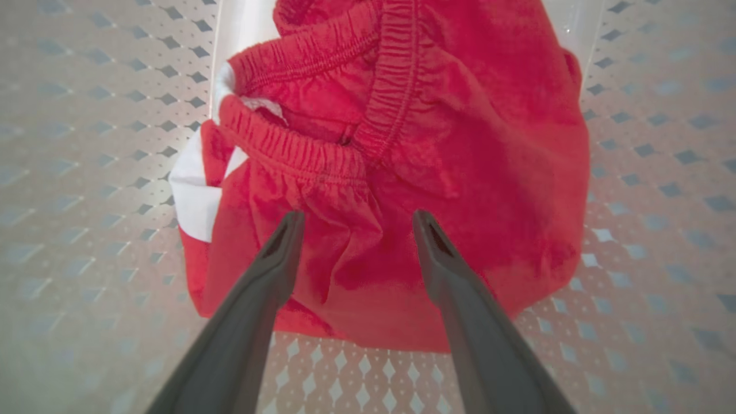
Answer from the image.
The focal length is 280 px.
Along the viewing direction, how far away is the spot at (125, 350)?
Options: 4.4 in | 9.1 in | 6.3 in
4.4 in
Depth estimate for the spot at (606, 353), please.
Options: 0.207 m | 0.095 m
0.095 m
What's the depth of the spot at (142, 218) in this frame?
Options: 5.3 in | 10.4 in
5.3 in
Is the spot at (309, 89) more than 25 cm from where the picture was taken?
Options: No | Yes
No
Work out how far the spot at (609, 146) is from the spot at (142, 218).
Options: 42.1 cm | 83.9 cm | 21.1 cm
21.1 cm
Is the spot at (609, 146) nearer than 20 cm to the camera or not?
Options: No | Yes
Yes
